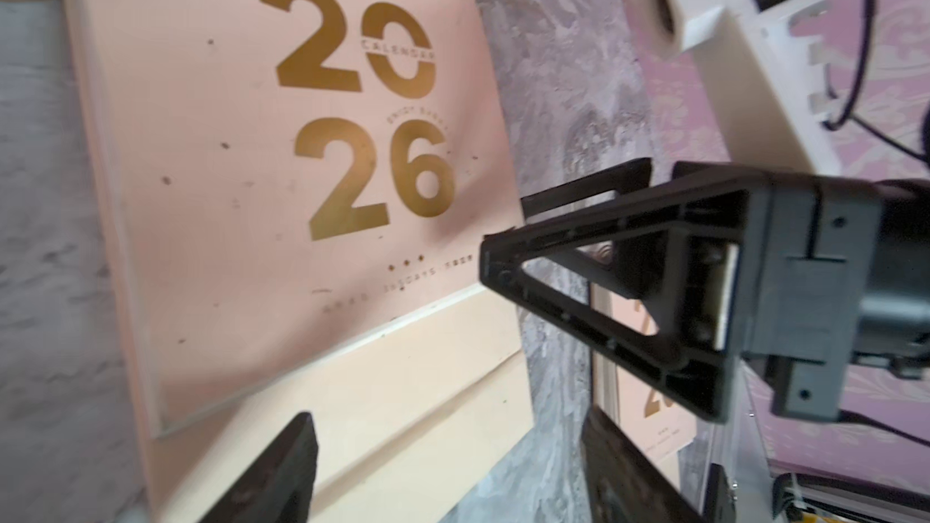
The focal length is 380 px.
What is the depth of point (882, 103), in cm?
37.4
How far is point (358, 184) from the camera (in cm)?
12.6
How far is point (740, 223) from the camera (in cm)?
9.5
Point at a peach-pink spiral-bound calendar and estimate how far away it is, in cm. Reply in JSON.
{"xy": [304, 169], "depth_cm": 11.4}
